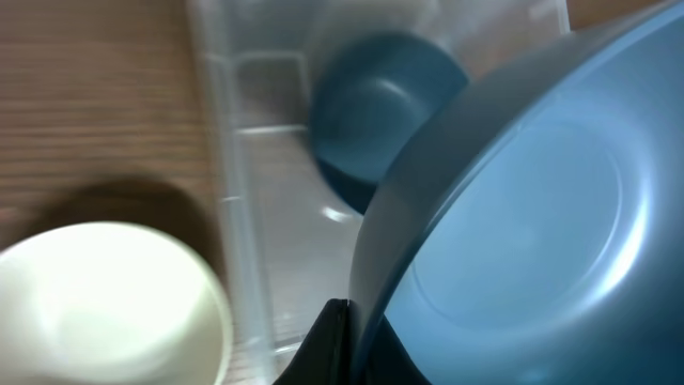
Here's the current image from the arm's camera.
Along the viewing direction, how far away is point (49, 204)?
0.275 m
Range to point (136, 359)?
0.289 m
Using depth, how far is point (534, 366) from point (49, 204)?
0.350 m
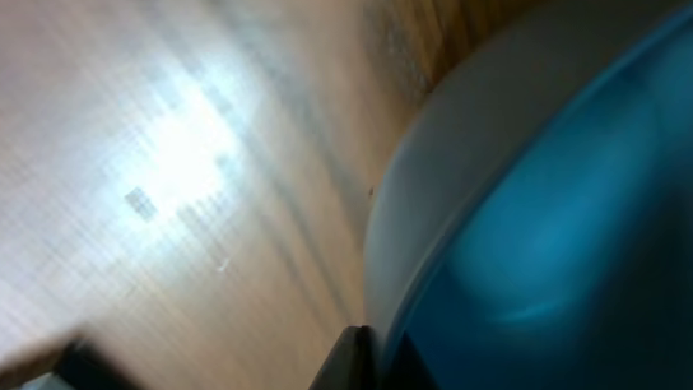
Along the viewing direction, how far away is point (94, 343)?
0.204 m
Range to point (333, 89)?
0.150 m
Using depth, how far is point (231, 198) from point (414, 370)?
0.118 m
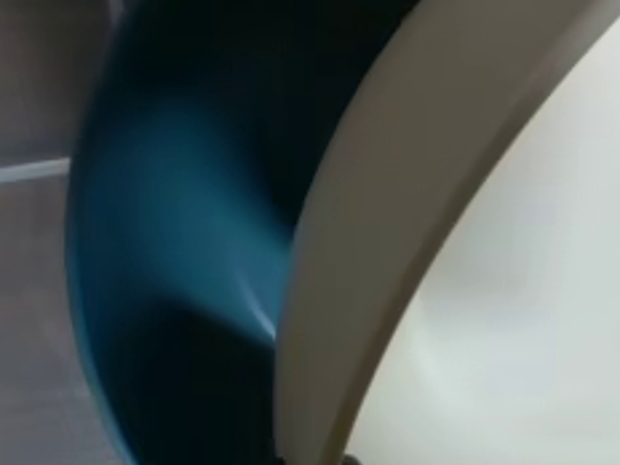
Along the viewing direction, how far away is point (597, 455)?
0.155 m
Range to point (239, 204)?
0.165 m
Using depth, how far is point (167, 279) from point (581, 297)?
0.073 m
